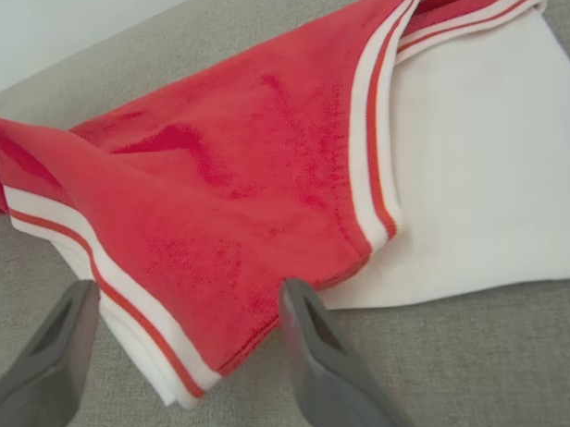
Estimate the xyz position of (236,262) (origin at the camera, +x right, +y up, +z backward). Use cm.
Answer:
(-1.6, -1.6, -15.3)

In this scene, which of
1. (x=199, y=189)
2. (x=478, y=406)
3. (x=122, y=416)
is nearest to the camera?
(x=478, y=406)

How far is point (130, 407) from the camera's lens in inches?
5.92

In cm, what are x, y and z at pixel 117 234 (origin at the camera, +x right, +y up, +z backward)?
(-6.2, -0.7, -16.2)

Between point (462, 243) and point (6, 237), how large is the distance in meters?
0.250

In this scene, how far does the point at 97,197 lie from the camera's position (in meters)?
0.169

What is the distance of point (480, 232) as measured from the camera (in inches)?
5.92

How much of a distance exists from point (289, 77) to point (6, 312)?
18.1 cm

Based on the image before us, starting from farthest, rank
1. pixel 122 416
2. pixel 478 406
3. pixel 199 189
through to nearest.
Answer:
pixel 199 189 → pixel 122 416 → pixel 478 406

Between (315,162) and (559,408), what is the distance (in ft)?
0.367

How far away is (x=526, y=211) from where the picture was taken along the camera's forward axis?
151 mm

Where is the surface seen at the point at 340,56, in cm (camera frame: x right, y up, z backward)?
(2.3, 6.7, -21.4)

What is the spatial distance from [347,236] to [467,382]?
0.059 m

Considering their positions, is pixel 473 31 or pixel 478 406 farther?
pixel 473 31

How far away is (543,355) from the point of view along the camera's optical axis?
0.122 metres

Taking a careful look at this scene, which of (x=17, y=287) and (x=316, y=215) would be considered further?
(x=17, y=287)

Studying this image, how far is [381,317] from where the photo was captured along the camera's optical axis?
144mm

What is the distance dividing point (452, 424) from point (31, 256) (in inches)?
8.54

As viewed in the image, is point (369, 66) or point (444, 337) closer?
point (444, 337)

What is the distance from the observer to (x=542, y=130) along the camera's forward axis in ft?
0.565

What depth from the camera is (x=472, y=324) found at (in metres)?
0.133

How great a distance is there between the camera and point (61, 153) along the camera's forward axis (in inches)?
7.14

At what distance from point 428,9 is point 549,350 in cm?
15.9
